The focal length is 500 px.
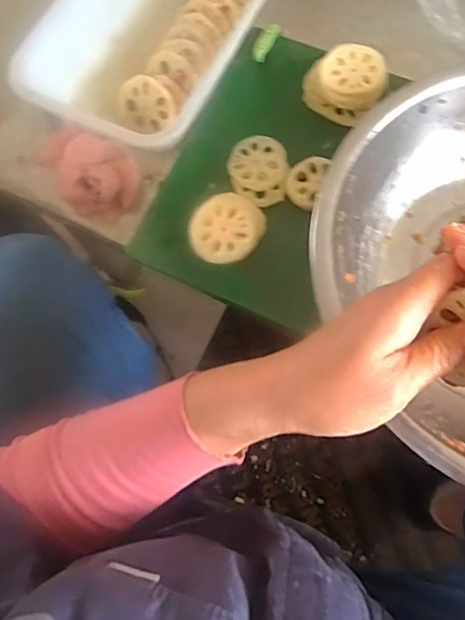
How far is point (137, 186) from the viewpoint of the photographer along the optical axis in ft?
1.753

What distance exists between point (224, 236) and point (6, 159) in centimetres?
29.1

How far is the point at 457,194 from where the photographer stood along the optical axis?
19.81 inches

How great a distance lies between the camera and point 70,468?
0.327m

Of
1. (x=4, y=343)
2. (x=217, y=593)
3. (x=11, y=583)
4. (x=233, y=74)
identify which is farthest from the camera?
(x=233, y=74)

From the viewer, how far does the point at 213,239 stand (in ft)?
1.593

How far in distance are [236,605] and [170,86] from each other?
45.7 centimetres

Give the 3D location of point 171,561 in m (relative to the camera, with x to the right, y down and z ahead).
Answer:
(-0.031, 0.131, 0.288)

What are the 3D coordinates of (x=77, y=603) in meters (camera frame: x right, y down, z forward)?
(-0.065, 0.122, 0.234)

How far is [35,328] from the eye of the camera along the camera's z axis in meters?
0.495

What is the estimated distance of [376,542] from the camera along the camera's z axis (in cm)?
83.2

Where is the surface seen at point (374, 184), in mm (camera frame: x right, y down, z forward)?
(140, -126, 473)

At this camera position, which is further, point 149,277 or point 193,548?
point 149,277

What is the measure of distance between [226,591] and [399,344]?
157mm

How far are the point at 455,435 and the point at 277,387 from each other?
9.07 inches

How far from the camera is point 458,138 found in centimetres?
47.7

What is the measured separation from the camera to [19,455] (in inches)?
13.58

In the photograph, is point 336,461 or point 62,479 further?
point 336,461

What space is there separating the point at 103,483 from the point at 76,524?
1.13 inches

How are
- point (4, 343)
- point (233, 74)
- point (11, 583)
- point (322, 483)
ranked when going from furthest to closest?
point (322, 483)
point (233, 74)
point (4, 343)
point (11, 583)

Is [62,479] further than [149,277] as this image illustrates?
No

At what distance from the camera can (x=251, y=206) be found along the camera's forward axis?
48.8 cm

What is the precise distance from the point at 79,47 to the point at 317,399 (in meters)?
0.498
